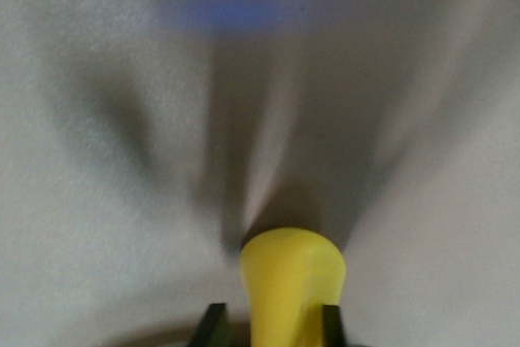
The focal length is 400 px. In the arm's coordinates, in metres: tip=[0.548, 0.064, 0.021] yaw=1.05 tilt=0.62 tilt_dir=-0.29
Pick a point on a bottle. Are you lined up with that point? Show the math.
Bottle: at (285, 336)
Spot straight below the gripper: (269, 271)
Error right in the picture: about 0.002 m
Error up in the picture: about 0.016 m, ignoring height (the point only appears below the landing spot because of the viewpoint)
Picture right, in the arm's axes = (cos(yaw), sin(yaw)) = (cos(1.05), sin(1.05)) = (0.498, 0.867)
Picture up, in the arm's axes = (-sin(yaw), cos(yaw)) = (-0.867, 0.498)
Move = error right * picture right + error up * picture up = 0.002 * (0.498, 0.867) + 0.016 * (-0.867, 0.498) = (-0.013, 0.010) m
New position = tip + move = (0.548, 0.064) + (-0.013, 0.010) = (0.535, 0.074) m
Length of the move = sqrt((-0.013)^2 + 0.010^2) = 0.016 m
Lined up (within 0.02 m)? 0.016 < 0.02, so yes
